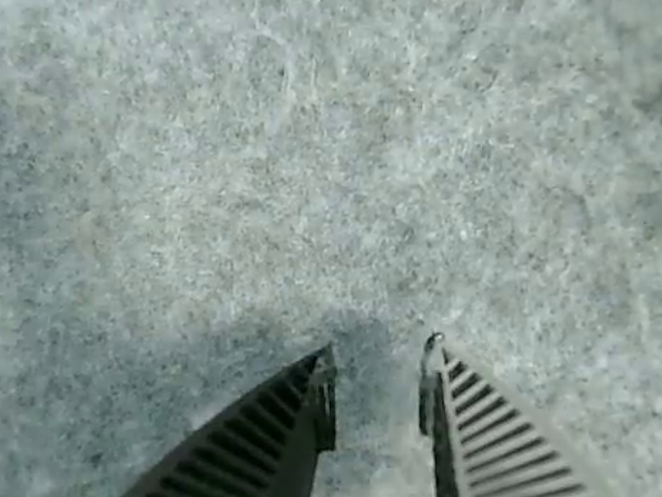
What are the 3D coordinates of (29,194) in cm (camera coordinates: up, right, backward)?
(1.3, -7.3, -16.2)

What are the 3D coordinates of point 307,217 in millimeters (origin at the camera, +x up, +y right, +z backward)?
(7, -5, -143)

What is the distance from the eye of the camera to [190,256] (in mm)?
151

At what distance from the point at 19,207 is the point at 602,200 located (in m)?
0.14

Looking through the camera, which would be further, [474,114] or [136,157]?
[136,157]

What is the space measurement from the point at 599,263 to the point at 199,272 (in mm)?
88

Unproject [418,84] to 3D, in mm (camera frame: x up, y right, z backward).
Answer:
(34, 19, -136)

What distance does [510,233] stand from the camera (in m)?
0.13

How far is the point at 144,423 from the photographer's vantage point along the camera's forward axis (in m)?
0.16

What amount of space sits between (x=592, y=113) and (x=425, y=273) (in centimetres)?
4.6

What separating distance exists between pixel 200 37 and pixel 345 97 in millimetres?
37

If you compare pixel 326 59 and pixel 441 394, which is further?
pixel 326 59

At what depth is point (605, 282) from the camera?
0.13 metres

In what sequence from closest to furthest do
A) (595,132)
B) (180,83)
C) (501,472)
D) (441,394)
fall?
(501,472), (441,394), (595,132), (180,83)

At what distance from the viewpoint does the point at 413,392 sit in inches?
5.43

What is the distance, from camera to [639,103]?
0.409ft

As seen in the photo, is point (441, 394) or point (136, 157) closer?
point (441, 394)

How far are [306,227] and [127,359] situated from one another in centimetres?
5.4

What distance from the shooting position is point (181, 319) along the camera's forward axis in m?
0.15

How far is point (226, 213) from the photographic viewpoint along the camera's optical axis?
0.15 metres

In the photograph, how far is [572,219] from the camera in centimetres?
12.9

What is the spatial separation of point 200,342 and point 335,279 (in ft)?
0.12

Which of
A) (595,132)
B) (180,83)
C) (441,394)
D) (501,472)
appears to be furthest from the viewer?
(180,83)
